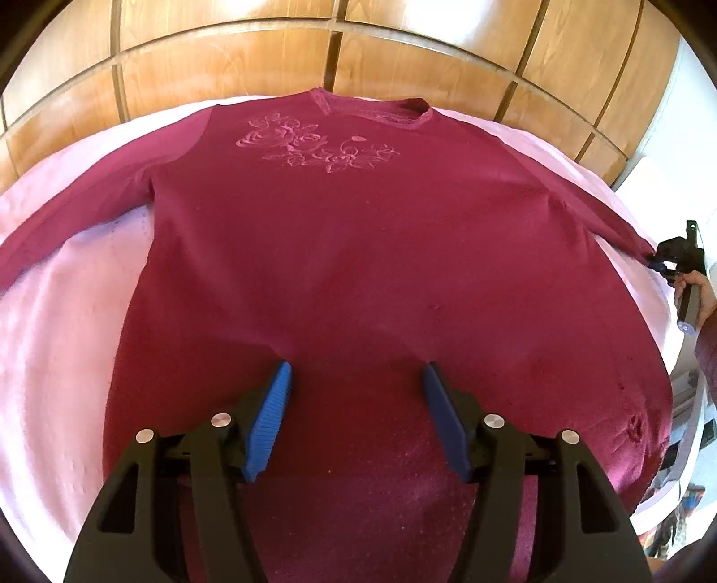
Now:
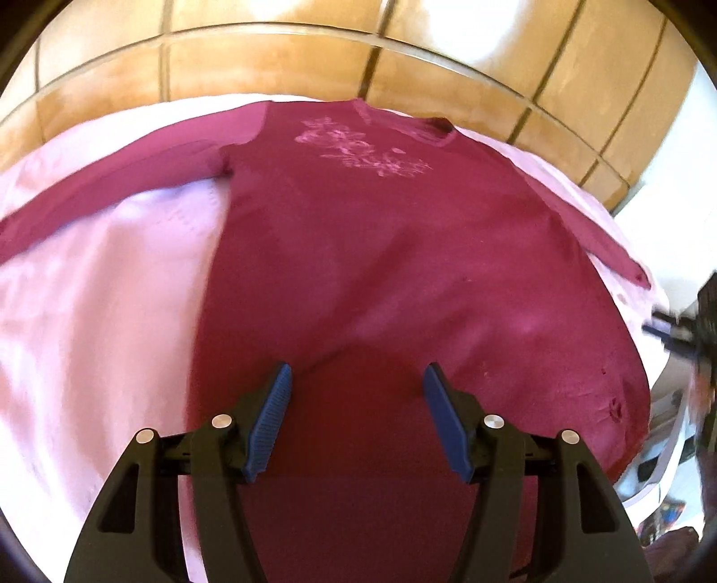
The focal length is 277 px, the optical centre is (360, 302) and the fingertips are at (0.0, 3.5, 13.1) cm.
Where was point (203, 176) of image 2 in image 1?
[138, 203]
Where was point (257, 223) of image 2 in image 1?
[181, 248]
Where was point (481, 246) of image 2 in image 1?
[467, 238]
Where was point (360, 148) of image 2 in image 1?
[309, 142]
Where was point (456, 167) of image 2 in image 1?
[432, 150]
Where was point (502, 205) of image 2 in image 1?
[490, 190]
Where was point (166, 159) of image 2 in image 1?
[101, 190]
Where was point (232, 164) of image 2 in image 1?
[154, 186]
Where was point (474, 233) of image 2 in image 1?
[458, 224]
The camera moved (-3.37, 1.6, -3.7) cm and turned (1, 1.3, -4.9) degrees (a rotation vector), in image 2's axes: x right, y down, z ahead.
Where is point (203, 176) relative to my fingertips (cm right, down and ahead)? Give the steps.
Same point in image 1: (138, 203)
Lens distortion: too large to triangulate
Depth by eye ~ 17.2 cm
Right of the camera ~ -12.0 cm
Down from the camera ~ -9.7 cm
From the fingertips = (right, down, depth) - fingertips = (-12.0, -9.7, 17.2) - (0.0, 3.5, 13.1) = (-12.0, -13.2, 4.1) cm
If I closed now, would that point be between the fingertips? no
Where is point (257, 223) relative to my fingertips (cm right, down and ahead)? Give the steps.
Same point in image 1: (181, 248)
Lens distortion: too large to triangulate
Depth by eye ~ 15.2 cm
Right of the camera ~ -6.1 cm
Down from the camera ~ -4.7 cm
From the fingertips = (right, down, depth) - fingertips = (-6.1, -4.7, 15.2) - (0.0, 3.5, 13.1) = (-6.1, -8.2, 2.1) cm
If I closed now, would that point be between the fingertips? no
